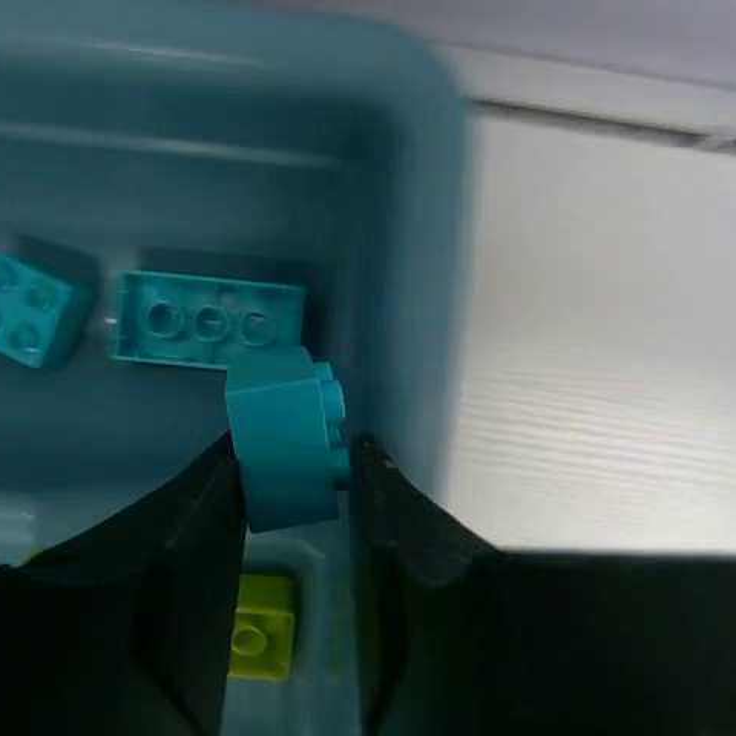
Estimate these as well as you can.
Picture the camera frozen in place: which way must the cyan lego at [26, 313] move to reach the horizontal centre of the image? right
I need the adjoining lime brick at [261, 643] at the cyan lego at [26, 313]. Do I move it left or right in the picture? left
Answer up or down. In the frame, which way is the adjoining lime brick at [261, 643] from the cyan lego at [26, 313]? down
